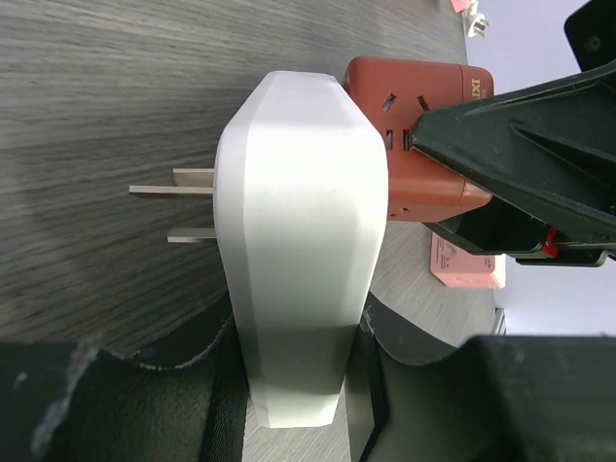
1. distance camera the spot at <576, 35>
Maybe 213 mm.
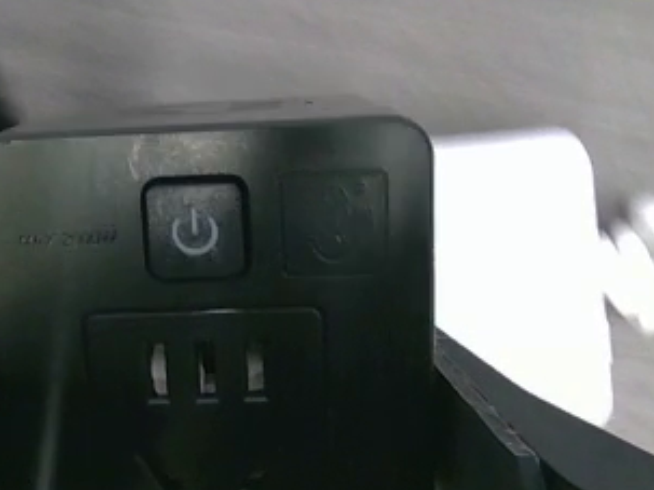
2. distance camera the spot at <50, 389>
Maybe 106 mm.
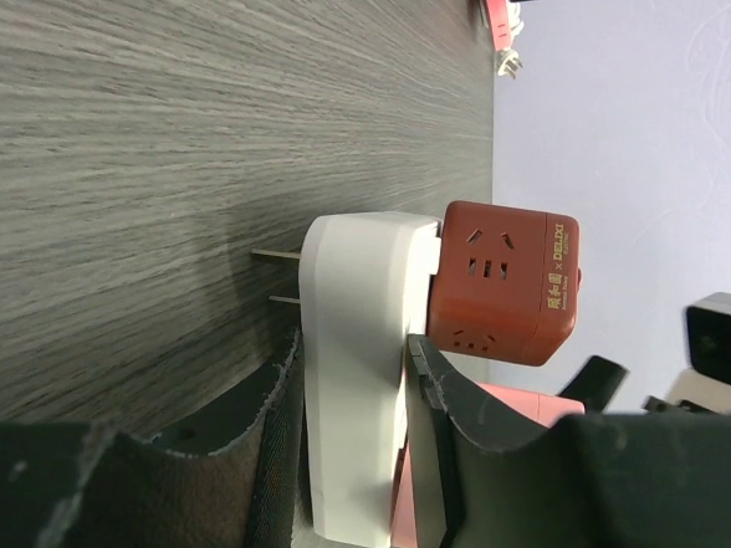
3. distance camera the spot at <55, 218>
Maybe 92 mm.
